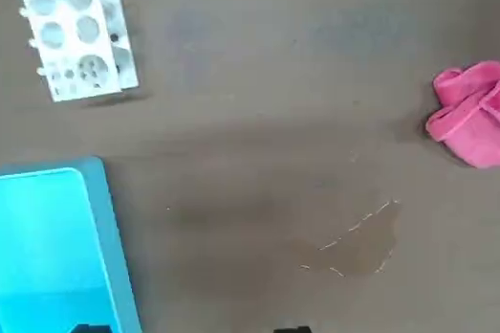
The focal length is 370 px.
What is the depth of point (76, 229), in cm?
52.3
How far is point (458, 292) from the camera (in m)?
0.571
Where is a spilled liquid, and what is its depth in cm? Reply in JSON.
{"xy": [361, 252], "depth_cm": 54.3}
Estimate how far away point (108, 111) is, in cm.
46.4
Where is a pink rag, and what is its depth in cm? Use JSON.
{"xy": [478, 122], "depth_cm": 43.6}
